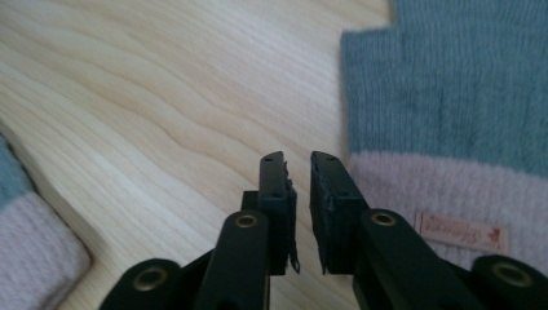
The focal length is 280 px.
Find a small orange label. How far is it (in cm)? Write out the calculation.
Location: (462, 233)
Edge pixels: (460, 246), (465, 219)
Span in pixels = sqrt((465 - 460)^2 + (246 - 219)^2) = 27 px
Actual span ≈ 1.2 cm
Distance = focal length * actual span / span in pixels = 280 * 1.2 / 27 = 12.4 cm
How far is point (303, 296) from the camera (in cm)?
12.6
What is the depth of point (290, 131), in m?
0.143
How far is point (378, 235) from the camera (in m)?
0.064
